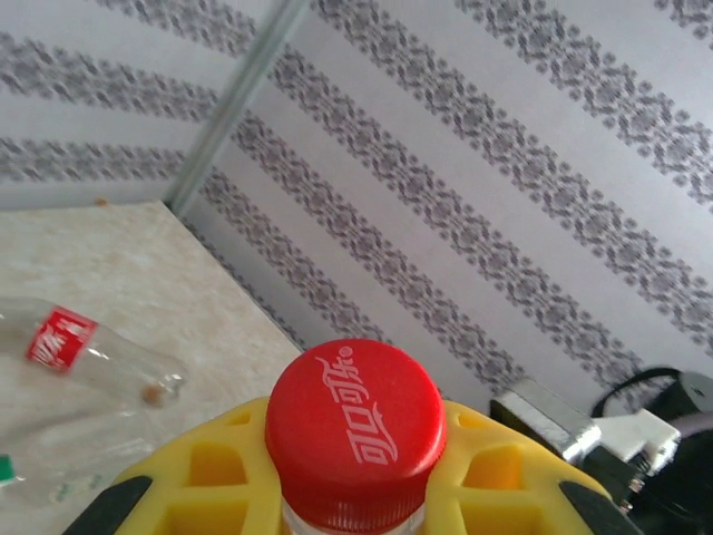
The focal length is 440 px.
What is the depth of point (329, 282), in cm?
81.1
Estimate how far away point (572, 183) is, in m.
0.623
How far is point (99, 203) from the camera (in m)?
0.750
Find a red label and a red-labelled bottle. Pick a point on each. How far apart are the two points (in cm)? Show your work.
Red label: pixel (58, 342), depth ≈ 45.2 cm
Red-labelled bottle: pixel (354, 424), depth ≈ 7.5 cm
Offset across the image ≈ 30.8 cm
Depth offset = 45.2 - 7.5 = 37.7 cm
Straight-line distance = √(offset across the image² + depth offset²) = √(30.8² + 37.7²) = 48.7 cm
